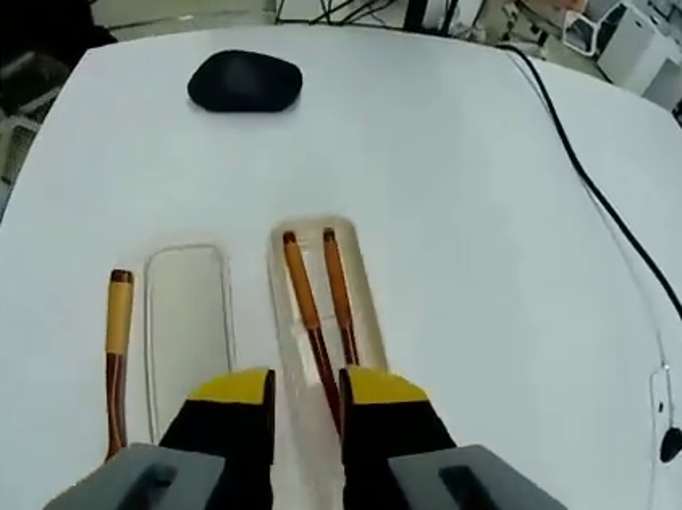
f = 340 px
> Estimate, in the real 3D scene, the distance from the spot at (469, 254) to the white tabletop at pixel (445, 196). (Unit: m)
0.049 m
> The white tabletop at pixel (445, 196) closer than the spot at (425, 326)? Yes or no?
No
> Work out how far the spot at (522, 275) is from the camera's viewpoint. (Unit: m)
0.231 m
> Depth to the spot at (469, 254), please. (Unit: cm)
23.2 cm
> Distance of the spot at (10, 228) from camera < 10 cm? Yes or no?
No
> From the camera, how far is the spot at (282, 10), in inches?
61.5 in
